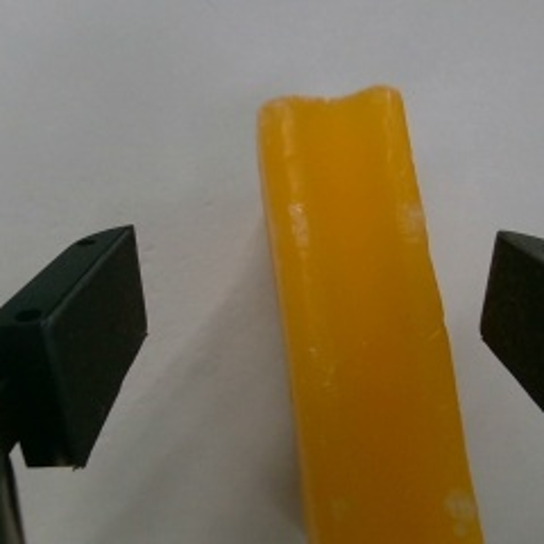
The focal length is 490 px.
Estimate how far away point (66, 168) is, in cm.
16.2
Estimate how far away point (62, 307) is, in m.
0.074
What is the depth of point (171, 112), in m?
0.167
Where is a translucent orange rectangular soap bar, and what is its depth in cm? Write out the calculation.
Pixel: (386, 477)
Endpoints: (286, 332), (441, 311)
Span in pixels = sqrt((441 - 286)^2 + (332 - 311)^2) = 156 px
Real span: about 2.9 cm
Depth = focal length * real span / span in pixels = 490 * 2.9 / 156 = 9.1 cm
